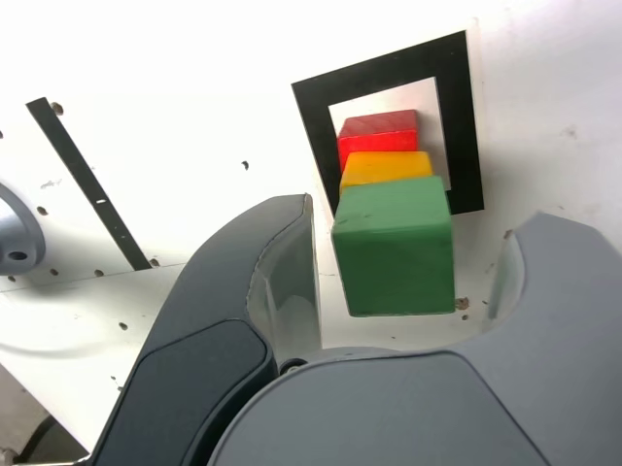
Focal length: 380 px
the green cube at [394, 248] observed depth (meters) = 0.12
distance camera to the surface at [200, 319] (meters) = 0.08
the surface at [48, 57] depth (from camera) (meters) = 0.25
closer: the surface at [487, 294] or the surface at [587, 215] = surface at [587, 215]
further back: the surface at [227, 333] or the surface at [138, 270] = surface at [138, 270]
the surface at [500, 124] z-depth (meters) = 0.21
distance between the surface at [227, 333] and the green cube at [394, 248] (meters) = 0.07
